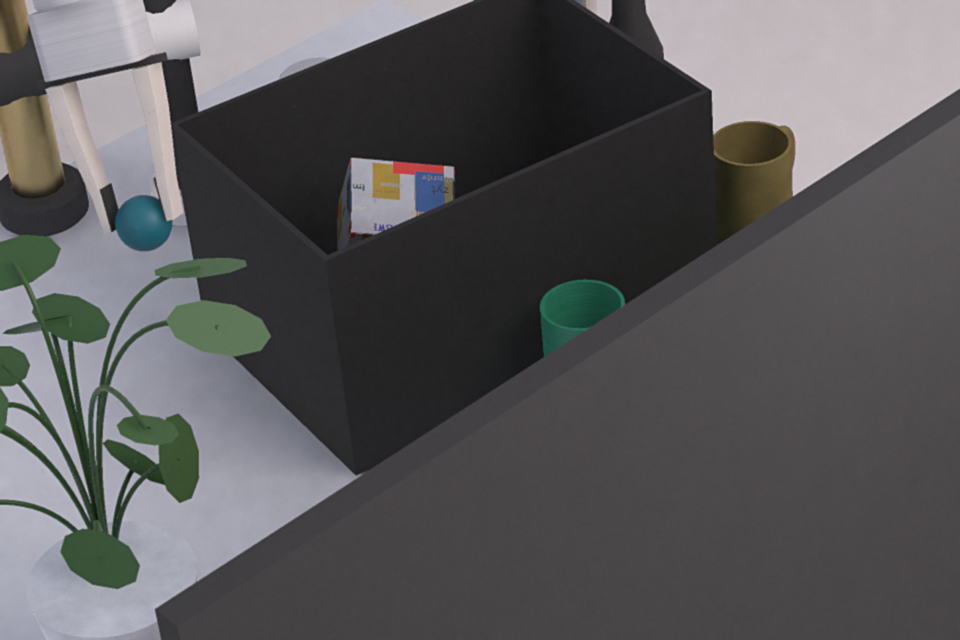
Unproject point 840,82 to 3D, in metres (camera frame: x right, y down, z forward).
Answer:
(0.547, -0.360, 4.007)

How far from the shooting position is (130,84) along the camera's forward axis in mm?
4172

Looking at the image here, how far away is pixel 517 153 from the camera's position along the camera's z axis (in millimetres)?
2481

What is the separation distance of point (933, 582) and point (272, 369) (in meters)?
0.621

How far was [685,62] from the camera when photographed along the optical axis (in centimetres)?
409.0

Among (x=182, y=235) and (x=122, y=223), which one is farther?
(x=182, y=235)

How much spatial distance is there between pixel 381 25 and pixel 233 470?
0.726 m

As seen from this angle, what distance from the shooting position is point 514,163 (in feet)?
8.154

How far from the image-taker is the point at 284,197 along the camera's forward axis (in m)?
2.347

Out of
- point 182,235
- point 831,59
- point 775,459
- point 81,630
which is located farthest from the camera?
point 831,59

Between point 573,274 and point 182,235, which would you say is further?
point 182,235

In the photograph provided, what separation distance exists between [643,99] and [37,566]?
0.695 metres

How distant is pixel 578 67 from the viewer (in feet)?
7.831

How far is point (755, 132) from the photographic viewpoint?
240.4 cm

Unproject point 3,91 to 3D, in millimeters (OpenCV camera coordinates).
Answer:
(-437, -210, 2426)

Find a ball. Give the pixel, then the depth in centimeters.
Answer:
[142,223], 197.1 centimeters

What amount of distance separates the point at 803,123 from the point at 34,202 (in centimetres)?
169.2

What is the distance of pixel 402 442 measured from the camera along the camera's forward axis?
7.243ft
